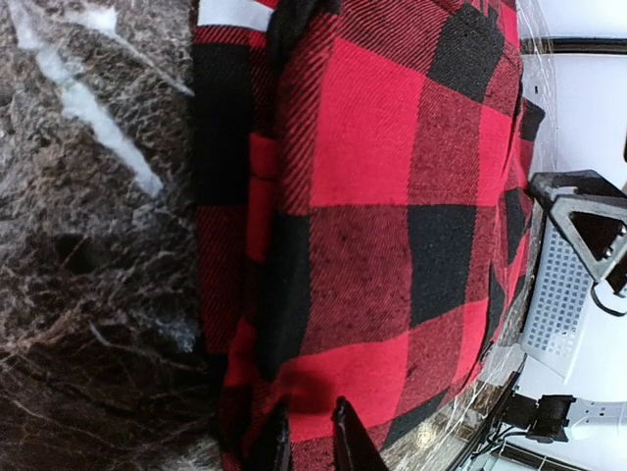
(1) The spot at 385,424 vs the spot at 312,193: is the first one nearer the camera? Reply YES or NO.
Solution: NO
(2) Please estimate how far the spot at 246,243 lies from the spot at 106,179. Use centimetres. Say it as you would aloud.
Solution: three centimetres
(3) Between the spot at 450,190 and the spot at 268,287, which is further from where the shot was taken?
Solution: the spot at 450,190
